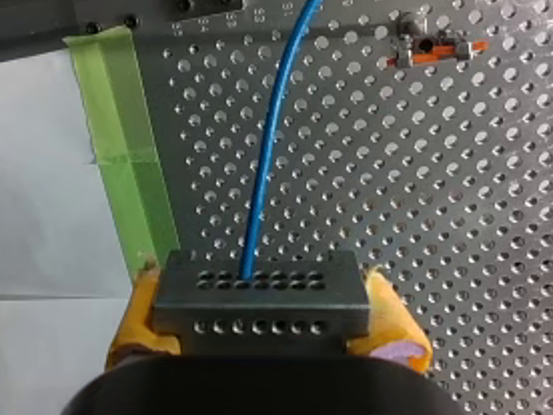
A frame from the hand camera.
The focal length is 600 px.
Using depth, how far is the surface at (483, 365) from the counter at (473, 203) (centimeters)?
13.6 centimeters

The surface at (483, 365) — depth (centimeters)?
48.4 centimeters

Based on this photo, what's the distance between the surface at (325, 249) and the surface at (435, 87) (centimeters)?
14.4 centimeters

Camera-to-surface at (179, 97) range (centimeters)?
44.2 centimeters

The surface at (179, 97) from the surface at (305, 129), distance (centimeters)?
9.6 centimeters

